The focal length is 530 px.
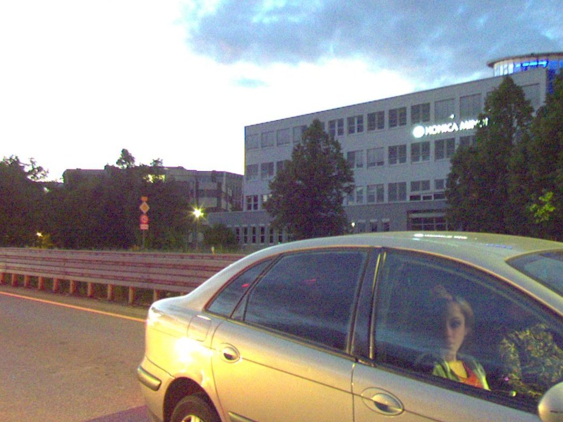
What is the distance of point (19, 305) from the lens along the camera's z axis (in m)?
12.7

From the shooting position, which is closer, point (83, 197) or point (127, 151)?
point (127, 151)

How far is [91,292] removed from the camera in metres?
13.9

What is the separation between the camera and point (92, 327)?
9275 mm

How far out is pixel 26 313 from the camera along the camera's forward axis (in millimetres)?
11423

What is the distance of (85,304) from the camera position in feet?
42.2

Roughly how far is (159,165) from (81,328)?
4691cm

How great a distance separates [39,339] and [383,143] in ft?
156

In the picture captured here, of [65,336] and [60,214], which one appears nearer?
[65,336]

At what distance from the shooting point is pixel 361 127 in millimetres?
60229

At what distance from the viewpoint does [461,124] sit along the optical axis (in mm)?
47348

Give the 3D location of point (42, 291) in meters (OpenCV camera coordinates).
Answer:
(-6.67, 2.25, 16.06)

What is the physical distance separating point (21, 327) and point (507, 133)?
106ft

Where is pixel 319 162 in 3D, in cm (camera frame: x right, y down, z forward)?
(291, -342, 3886)

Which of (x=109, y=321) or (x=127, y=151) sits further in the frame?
(x=127, y=151)

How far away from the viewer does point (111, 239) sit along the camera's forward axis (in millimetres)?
65413

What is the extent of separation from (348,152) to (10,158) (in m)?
44.2

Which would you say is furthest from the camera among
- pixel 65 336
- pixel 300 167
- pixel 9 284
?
pixel 300 167

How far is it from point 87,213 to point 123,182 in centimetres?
572

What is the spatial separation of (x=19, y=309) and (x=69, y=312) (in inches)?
60.6

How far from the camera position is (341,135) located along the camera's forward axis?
57.7 m

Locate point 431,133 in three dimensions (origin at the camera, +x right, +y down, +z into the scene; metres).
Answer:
(14.41, -7.17, 49.32)

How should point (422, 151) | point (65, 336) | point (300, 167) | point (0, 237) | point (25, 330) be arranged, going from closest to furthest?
1. point (65, 336)
2. point (25, 330)
3. point (300, 167)
4. point (422, 151)
5. point (0, 237)
